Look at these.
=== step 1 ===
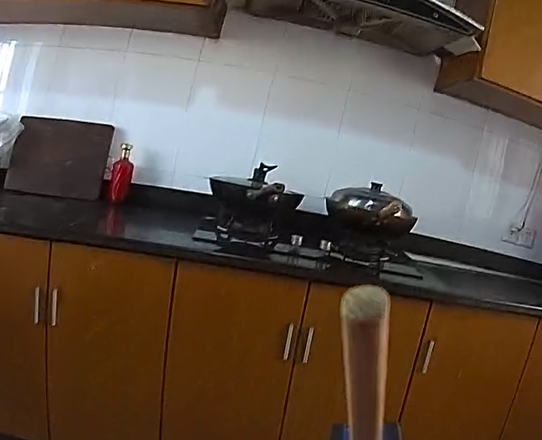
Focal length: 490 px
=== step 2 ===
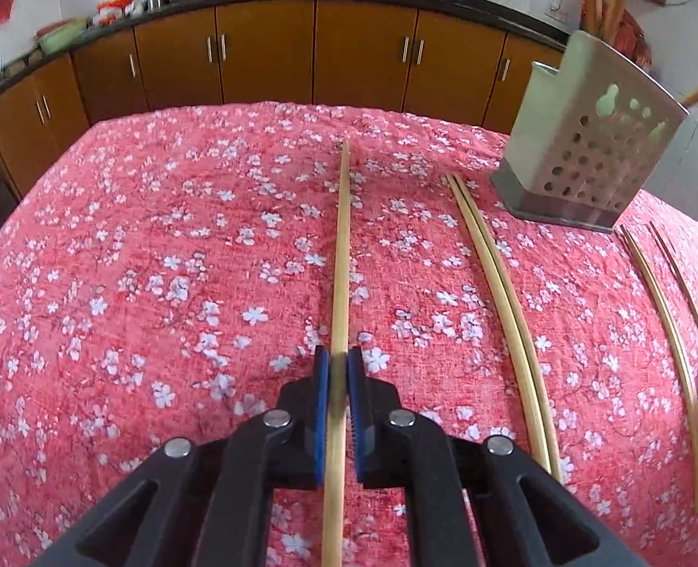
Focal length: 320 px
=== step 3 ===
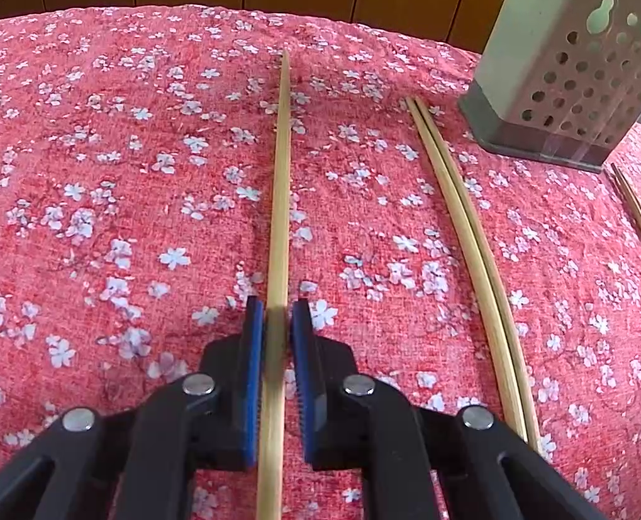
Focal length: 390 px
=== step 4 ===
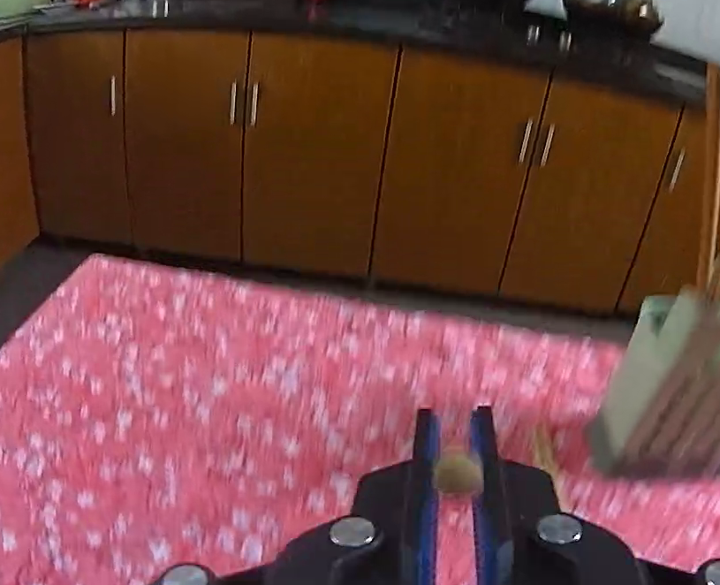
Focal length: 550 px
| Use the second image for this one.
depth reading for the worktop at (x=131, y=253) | 0.5 feet. |
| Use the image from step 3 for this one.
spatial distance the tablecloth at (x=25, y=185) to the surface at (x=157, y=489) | 0.5 feet. |
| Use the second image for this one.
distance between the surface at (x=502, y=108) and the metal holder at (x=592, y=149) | 4.4 feet. |
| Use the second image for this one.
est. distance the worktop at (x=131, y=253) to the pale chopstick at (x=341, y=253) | 0.4 feet. |
